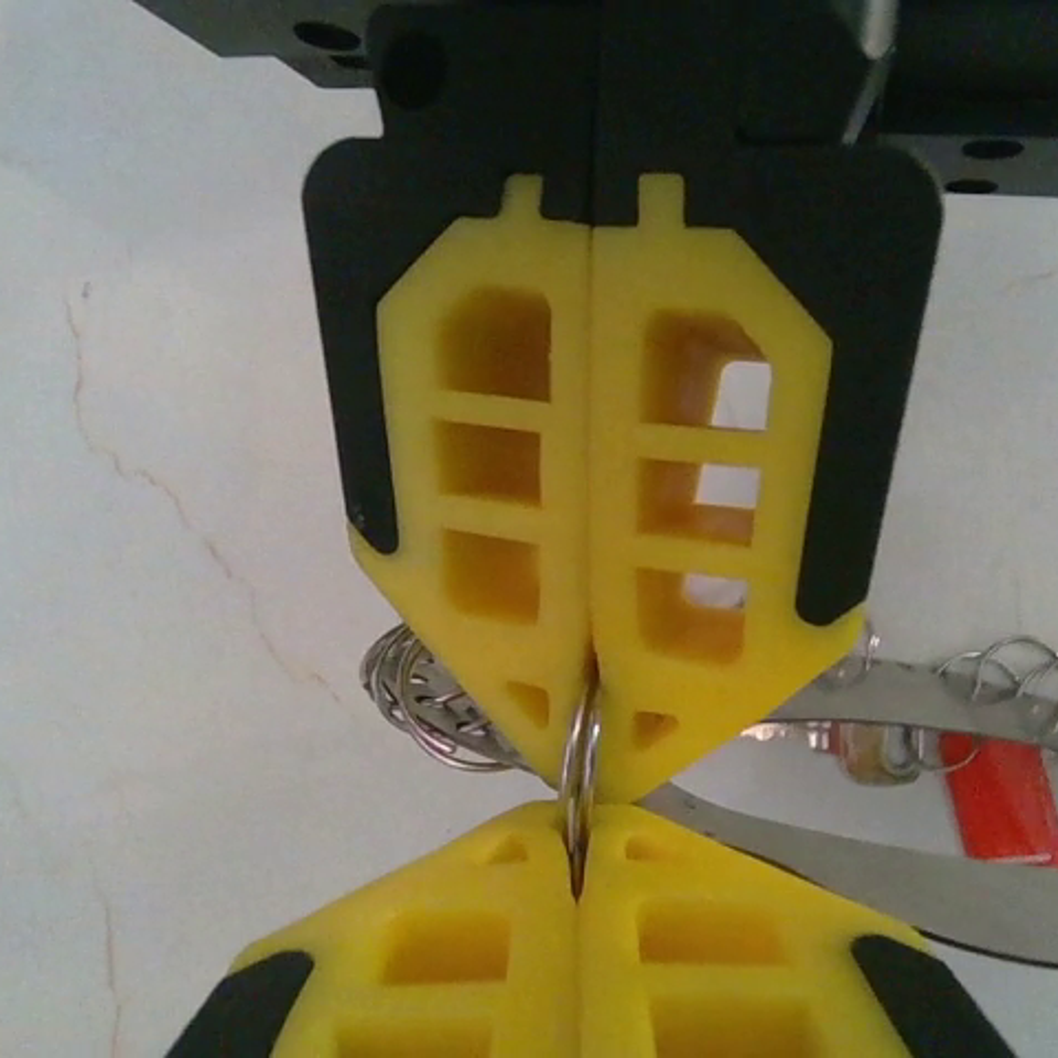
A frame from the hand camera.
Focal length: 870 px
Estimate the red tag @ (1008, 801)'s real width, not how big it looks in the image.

22 millimetres

